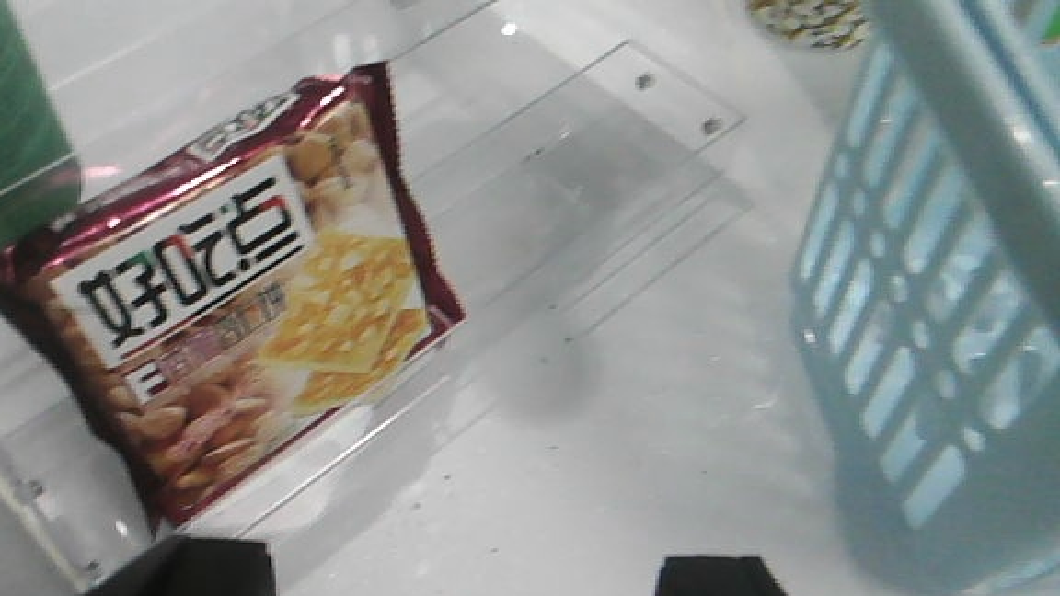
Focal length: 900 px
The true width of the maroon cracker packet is 135 mm.
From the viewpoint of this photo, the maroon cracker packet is 305 mm away.
